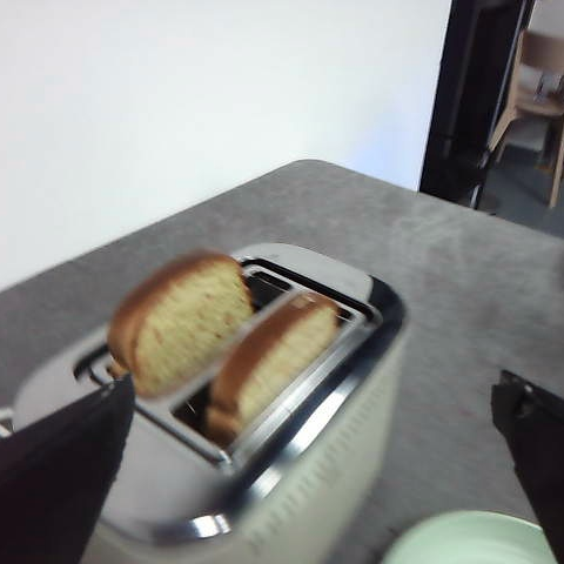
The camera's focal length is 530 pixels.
Query: Which side of the frame should the arm head for if it wants to touch the mint-green plate at [461, 537]: left or right?
A: right B: left
Result: A
Query: Pulling the mint-green plate at [461, 537] toward the side edge of the photo it's closest to: left or right?
A: left B: right
Result: B
